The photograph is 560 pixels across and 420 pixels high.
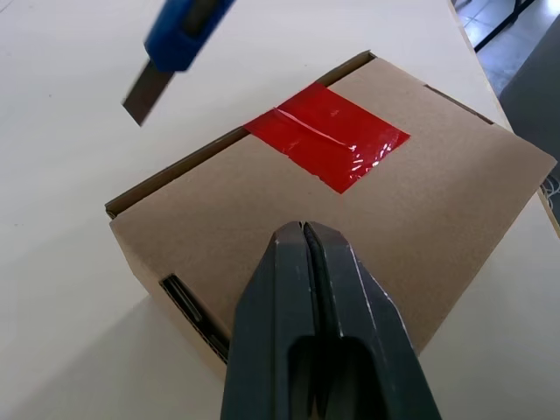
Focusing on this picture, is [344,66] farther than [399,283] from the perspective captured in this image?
Yes

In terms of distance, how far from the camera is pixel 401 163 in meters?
0.125

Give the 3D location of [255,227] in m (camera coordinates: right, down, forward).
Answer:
(-0.007, 0.005, 0.105)

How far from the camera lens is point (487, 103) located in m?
0.243

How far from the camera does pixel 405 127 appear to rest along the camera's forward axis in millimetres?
135

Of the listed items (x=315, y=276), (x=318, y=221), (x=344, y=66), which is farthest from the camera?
(x=344, y=66)

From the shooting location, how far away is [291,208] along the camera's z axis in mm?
111

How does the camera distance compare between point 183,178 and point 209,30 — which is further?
point 183,178

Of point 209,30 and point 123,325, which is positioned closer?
point 209,30

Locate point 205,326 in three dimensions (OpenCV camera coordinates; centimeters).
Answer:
(-2.0, 3.1, 9.1)

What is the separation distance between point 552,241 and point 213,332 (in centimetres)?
18.1

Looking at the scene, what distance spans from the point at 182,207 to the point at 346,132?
68 millimetres

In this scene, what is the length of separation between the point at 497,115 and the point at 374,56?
0.133 meters

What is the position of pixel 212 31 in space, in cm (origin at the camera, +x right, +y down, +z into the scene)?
(-1.6, -4.3, 8.1)

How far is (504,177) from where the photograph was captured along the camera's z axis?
0.124 meters

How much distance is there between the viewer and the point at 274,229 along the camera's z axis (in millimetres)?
105

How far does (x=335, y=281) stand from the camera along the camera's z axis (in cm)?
6.7

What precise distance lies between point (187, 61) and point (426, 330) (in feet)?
0.306

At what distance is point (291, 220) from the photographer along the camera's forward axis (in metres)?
0.108

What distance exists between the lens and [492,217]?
0.376ft

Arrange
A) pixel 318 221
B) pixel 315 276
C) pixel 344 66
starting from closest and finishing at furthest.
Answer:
1. pixel 315 276
2. pixel 318 221
3. pixel 344 66

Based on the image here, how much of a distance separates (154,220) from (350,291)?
64 millimetres
